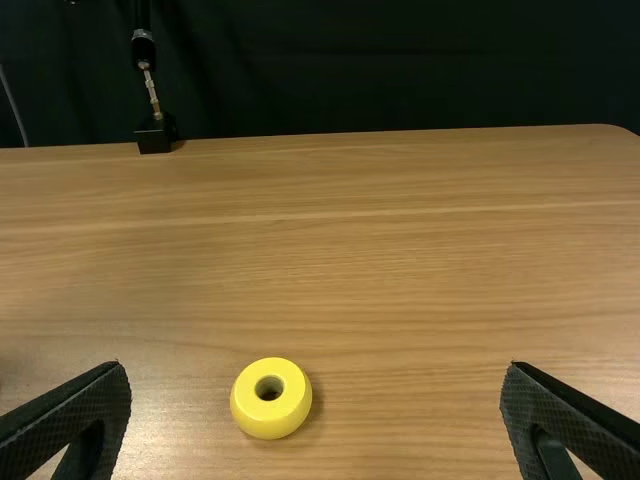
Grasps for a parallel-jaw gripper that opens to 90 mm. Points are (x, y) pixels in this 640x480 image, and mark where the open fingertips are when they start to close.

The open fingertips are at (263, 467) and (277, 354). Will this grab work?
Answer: Yes

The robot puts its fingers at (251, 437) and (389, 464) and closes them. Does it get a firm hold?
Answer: No

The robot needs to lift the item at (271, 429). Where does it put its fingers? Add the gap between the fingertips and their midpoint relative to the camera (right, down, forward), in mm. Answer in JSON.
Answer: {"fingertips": [[216, 418], [328, 391]], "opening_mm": 70, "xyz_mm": [-25, 101, 239]}

